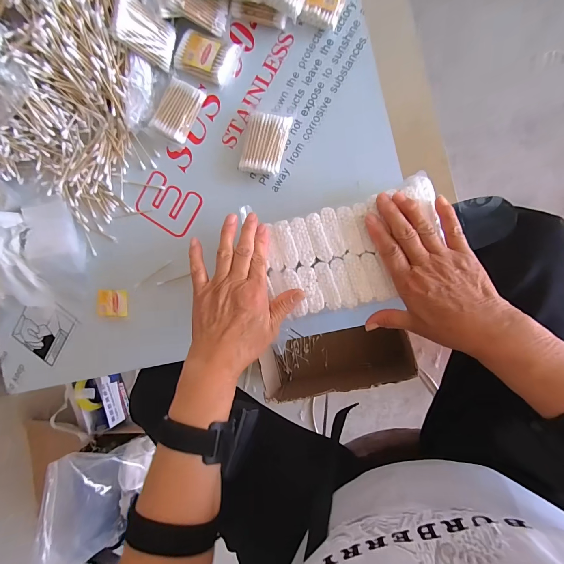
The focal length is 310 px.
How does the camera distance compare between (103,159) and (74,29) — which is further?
(103,159)

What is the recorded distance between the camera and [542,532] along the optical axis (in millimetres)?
174

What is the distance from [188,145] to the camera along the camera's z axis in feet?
1.446

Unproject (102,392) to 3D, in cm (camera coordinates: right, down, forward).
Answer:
(-51.6, 32.0, 89.4)

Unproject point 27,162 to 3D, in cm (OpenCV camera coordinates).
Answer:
(-38.5, -18.1, 46.9)

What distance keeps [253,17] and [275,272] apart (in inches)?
13.57

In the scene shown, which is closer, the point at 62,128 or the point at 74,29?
the point at 74,29

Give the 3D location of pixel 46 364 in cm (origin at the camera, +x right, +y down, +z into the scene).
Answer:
(-37.5, 13.1, 49.4)

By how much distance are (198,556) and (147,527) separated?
0.170ft

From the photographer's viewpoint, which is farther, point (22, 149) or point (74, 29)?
point (22, 149)

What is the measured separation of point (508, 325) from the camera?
258 millimetres

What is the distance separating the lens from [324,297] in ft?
1.123

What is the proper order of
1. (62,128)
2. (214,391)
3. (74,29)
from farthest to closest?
(62,128)
(74,29)
(214,391)

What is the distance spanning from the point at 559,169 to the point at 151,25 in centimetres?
92.9

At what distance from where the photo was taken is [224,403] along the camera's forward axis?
29.5 cm

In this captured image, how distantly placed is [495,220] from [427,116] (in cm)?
15.1

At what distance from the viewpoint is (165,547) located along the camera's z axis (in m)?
0.250

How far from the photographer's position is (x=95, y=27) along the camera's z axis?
0.377 metres

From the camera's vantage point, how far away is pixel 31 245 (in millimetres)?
466

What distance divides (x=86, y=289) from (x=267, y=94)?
0.382 metres

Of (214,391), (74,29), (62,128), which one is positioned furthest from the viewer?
(62,128)

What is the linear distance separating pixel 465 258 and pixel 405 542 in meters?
0.233

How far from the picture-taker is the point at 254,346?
1.027 feet
